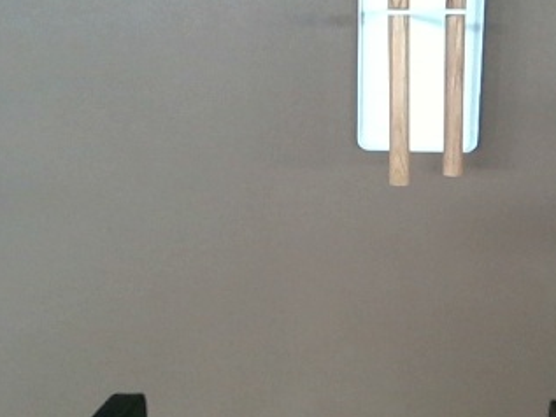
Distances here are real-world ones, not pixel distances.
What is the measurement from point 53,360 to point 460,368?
1.315 feet

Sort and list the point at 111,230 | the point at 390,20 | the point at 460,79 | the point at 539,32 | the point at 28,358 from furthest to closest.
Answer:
the point at 28,358 → the point at 111,230 → the point at 539,32 → the point at 460,79 → the point at 390,20

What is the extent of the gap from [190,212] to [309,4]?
21.9cm

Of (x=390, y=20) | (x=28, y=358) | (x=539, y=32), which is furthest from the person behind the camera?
(x=28, y=358)

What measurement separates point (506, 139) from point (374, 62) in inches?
5.27

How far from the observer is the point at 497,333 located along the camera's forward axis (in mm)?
625

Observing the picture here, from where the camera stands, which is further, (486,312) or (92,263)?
(92,263)

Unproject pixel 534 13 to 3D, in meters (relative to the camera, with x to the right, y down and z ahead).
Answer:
(0.214, -0.165, 0.541)

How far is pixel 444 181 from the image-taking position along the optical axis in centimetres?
59.5

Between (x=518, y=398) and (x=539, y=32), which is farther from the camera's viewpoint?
(x=518, y=398)

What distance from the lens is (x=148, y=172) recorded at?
64.7 cm

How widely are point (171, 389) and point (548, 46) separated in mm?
486

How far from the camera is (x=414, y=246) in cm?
61.7

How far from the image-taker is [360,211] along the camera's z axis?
2.027 ft

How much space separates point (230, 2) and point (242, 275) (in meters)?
0.249

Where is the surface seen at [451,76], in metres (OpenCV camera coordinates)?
(0.127, -0.098, 0.485)

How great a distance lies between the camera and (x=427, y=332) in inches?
25.12

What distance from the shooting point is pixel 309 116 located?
60.3cm

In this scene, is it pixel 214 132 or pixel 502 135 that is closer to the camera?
pixel 502 135

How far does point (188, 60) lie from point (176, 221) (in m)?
0.149

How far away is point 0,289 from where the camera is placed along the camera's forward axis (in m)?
0.709

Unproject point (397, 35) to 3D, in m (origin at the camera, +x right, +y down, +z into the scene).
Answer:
(0.080, -0.116, 0.445)

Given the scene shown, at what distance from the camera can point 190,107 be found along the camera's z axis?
0.622 m
